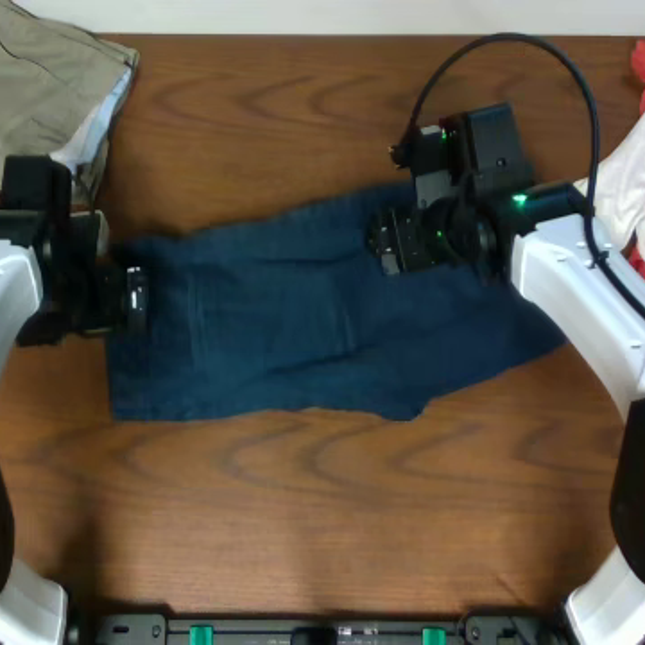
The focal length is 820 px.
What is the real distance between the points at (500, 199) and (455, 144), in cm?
8.5
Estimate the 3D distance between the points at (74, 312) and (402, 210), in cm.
32.1
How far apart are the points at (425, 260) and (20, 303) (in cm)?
38.8
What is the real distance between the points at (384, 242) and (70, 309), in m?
0.303
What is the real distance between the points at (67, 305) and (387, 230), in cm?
31.2
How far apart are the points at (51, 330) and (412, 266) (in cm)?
35.4
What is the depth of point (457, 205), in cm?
73.5
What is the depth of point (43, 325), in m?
0.795
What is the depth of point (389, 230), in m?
0.795
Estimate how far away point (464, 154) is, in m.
0.687
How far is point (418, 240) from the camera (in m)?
0.783
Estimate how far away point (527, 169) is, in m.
0.669
